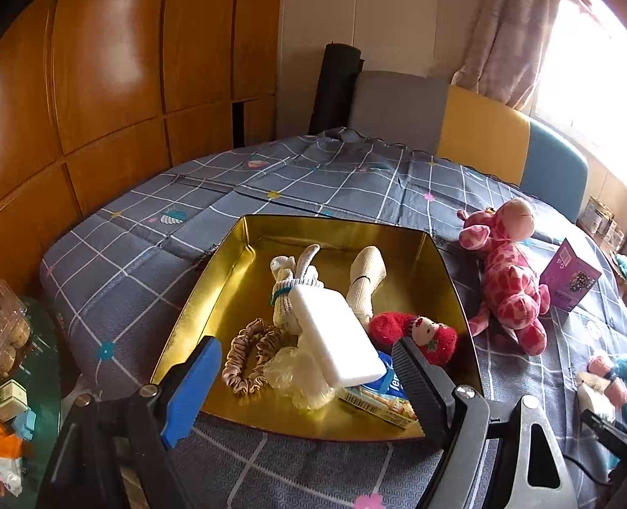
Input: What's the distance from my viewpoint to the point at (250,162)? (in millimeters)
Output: 673 mm.
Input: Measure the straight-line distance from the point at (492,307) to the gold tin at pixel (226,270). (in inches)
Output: 14.3 in.
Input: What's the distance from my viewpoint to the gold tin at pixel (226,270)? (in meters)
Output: 0.317 m.
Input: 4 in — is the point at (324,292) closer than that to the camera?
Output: No.
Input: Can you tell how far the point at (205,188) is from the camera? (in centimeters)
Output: 54.3 cm.
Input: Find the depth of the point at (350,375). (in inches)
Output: 6.4 in.
